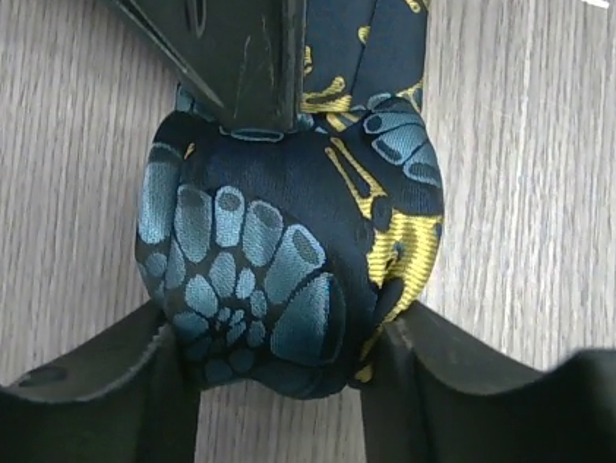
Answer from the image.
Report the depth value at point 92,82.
15.5 cm
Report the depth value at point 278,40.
11.8 cm
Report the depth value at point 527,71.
16.2 cm
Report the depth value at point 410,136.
11.7 cm
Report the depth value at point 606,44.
16.3 cm
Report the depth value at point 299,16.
11.6 cm
